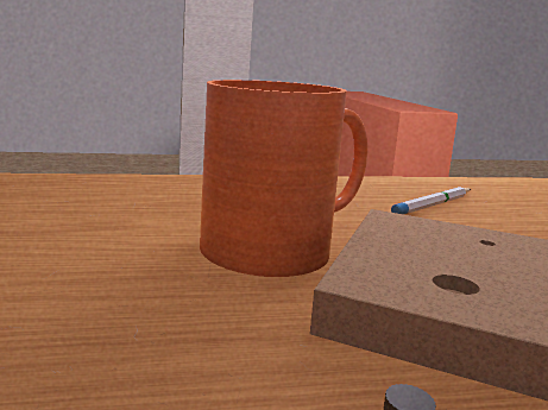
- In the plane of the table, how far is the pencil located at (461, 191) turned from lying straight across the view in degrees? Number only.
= 45
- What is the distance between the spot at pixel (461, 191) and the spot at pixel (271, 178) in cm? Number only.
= 29.6
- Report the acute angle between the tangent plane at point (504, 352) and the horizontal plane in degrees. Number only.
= 90
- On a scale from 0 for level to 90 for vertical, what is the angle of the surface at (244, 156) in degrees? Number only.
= 90
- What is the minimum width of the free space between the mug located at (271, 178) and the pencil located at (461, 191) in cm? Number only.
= 8.0
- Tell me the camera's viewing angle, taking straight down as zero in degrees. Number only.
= 73
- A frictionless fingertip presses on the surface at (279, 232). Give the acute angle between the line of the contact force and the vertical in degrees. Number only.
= 90
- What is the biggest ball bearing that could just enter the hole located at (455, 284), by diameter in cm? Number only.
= 2.3
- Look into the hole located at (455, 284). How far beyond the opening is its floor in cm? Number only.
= 0.8
